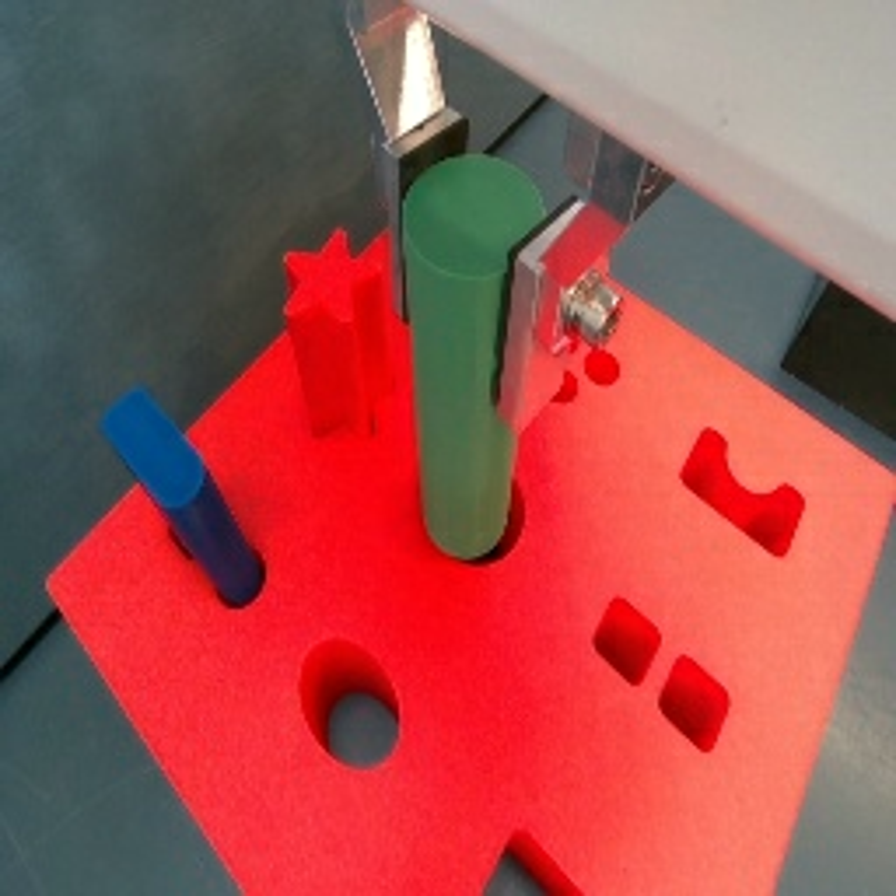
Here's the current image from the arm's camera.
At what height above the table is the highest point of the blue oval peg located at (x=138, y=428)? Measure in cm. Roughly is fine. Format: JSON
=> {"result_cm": 10}
